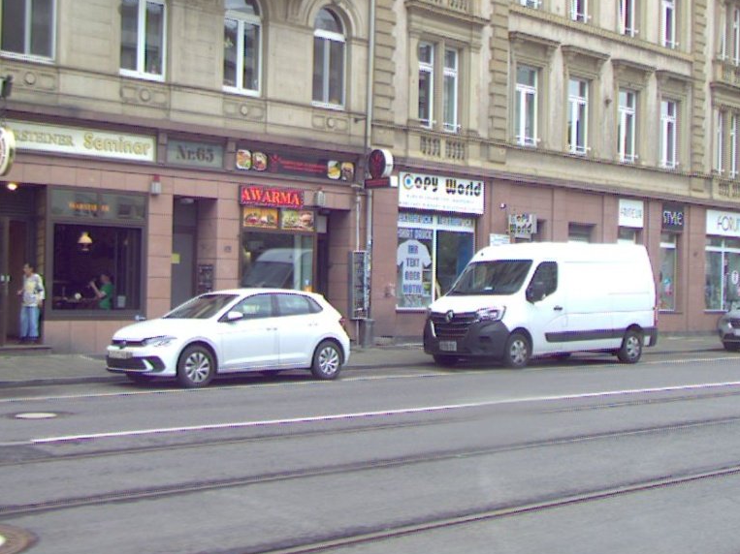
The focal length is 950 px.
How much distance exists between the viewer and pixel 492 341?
60.1 feet

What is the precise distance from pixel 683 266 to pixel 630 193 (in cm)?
361

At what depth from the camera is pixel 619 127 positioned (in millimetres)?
30362

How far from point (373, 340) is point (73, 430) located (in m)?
13.5

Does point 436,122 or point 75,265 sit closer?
point 75,265

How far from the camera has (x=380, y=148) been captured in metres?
21.2

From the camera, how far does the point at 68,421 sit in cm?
891

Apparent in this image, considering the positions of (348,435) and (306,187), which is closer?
(348,435)

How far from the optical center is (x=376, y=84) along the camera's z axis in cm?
2258

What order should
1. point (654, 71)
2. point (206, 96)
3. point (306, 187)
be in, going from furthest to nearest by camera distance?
point (654, 71)
point (306, 187)
point (206, 96)

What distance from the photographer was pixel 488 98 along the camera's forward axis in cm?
2530

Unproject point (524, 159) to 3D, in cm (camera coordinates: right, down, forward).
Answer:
(408, -308, 2652)

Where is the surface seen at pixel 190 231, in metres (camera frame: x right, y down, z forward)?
(-3.84, -0.93, 20.08)

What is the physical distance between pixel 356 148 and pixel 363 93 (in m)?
1.33

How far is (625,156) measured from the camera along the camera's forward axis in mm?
29522

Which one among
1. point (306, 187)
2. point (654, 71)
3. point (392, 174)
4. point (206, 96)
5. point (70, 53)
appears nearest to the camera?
point (70, 53)

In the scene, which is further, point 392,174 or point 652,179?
point 652,179

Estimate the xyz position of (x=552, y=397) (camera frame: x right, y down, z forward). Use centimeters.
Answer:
(221, 143, 1219)

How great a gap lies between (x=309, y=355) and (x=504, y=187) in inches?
467

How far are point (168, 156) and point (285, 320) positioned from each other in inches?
222

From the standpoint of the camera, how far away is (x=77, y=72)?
57.2 ft

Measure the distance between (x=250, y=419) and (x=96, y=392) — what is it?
3417 millimetres

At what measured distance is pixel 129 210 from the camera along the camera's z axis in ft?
62.8
